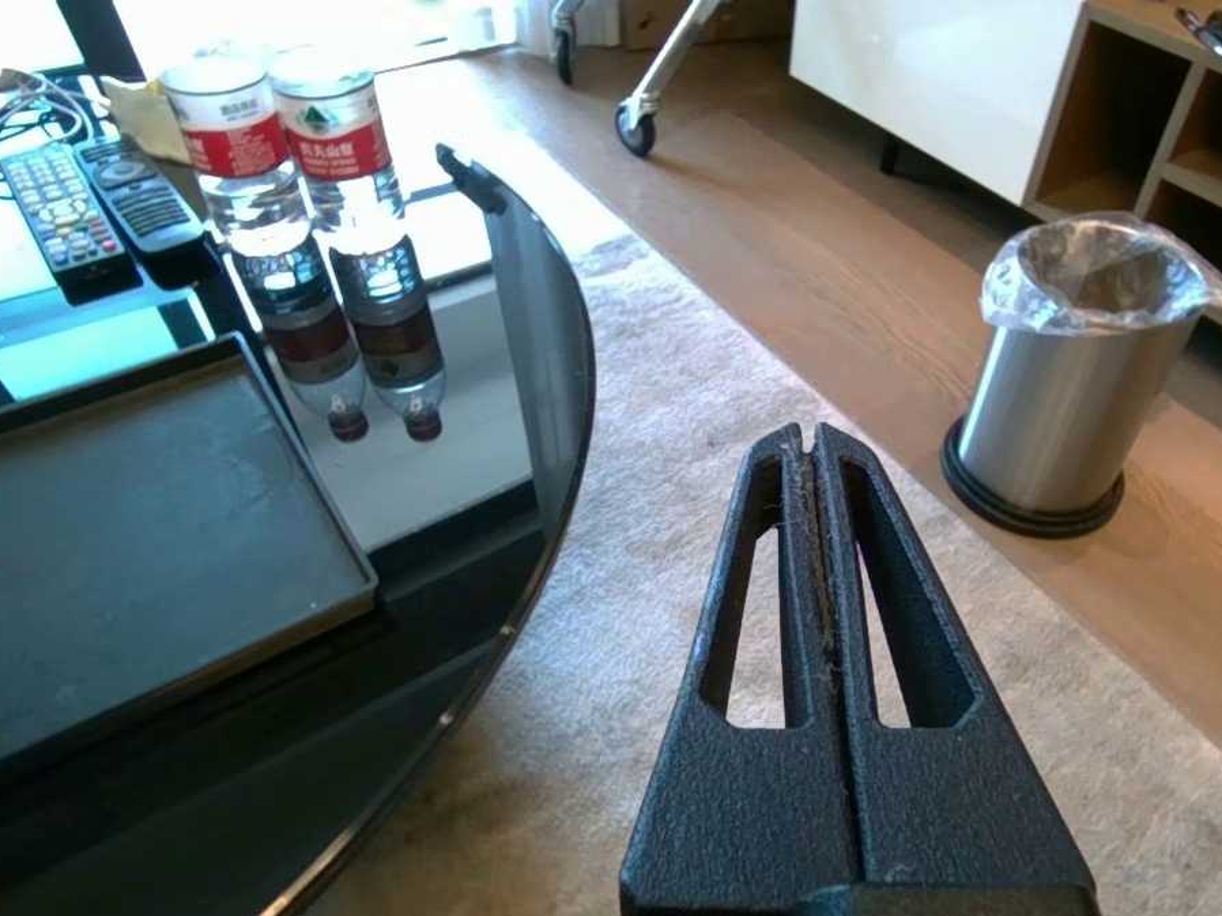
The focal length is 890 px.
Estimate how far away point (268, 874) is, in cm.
36.5
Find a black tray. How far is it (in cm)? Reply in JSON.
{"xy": [90, 545], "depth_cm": 46.5}
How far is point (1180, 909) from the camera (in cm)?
79.6
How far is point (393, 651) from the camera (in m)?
0.436
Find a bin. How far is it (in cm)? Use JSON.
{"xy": [1063, 380], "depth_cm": 94.2}
